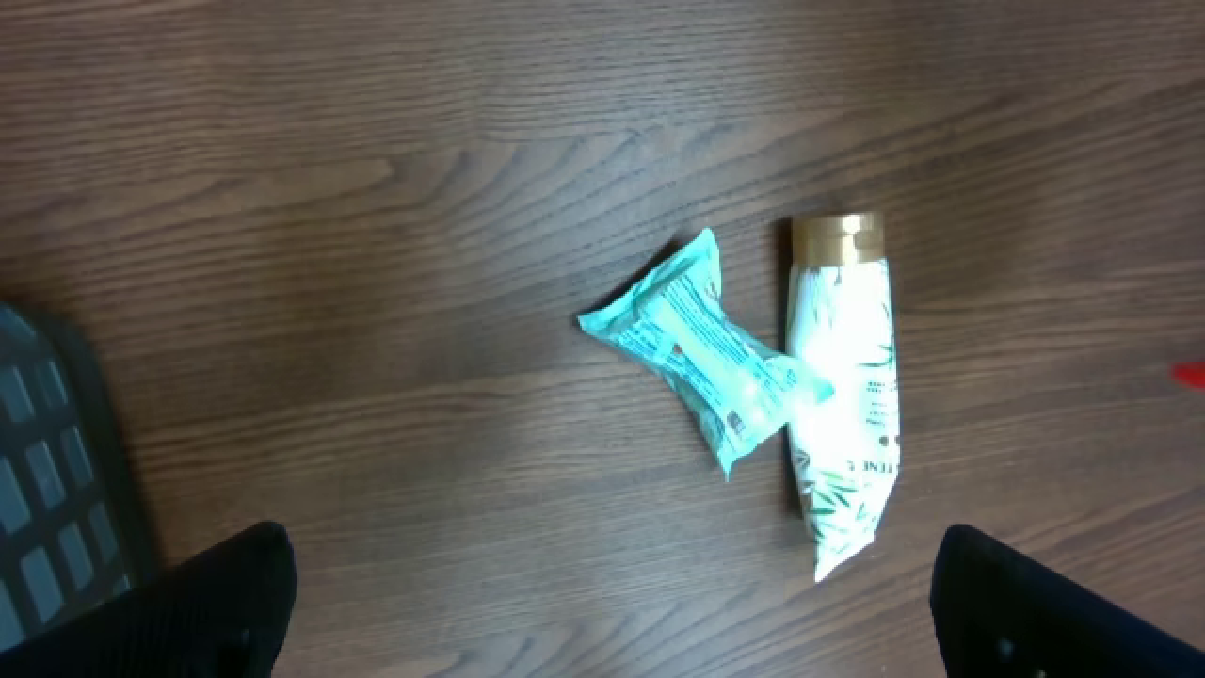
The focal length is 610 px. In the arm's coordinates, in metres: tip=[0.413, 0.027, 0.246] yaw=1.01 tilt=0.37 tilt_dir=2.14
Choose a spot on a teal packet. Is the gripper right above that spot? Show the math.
Teal packet: pixel (735, 379)
Spot straight below the gripper: (528, 346)
Gap right in the picture ≈ 0.108 m
Gap up in the picture ≈ -0.015 m
Picture right, in the arm's axes = (cos(yaw), sin(yaw)) = (cos(1.01), sin(1.01)) = (0.532, 0.847)
Picture up, in the arm's axes = (-sin(yaw), cos(yaw)) = (-0.847, 0.532)
Move = gap right · picture right + gap up · picture up = 0.108 · (0.532, 0.847) + (-0.015) · (-0.847, 0.532) = (0.070, 0.083) m
Target = tip + move = (0.413, 0.027) + (0.070, 0.083) = (0.483, 0.110) m
Length of the move = √(0.070² + 0.083²) = 0.109 m
Lined up (within 0.02 m)? 0.109 ≥ 0.02, so no
